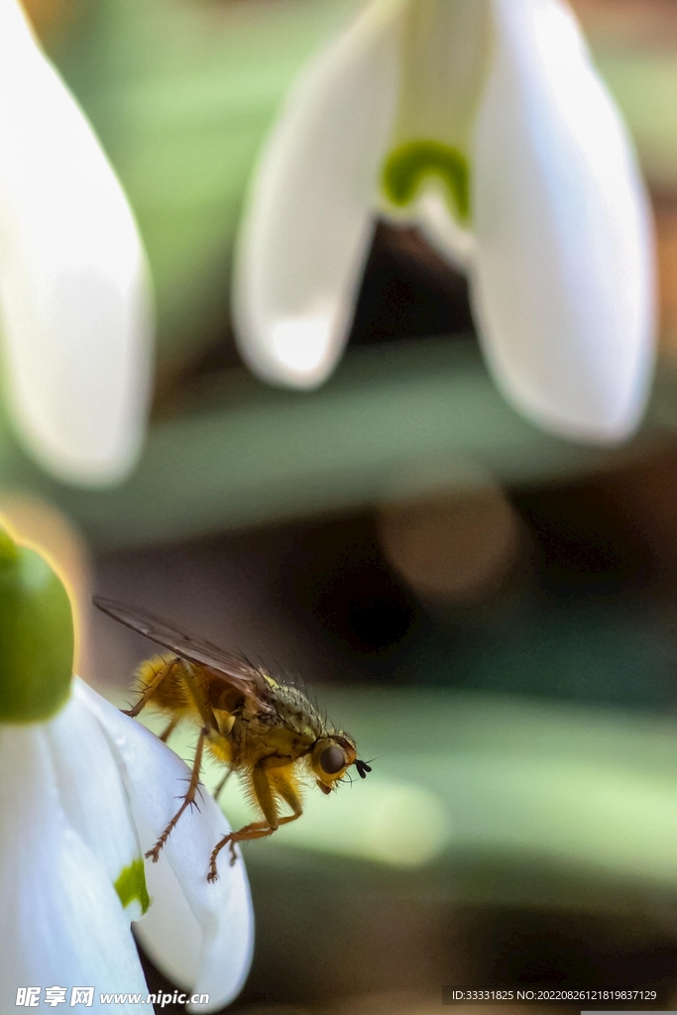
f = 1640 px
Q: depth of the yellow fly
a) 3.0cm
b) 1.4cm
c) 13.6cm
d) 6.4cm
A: d
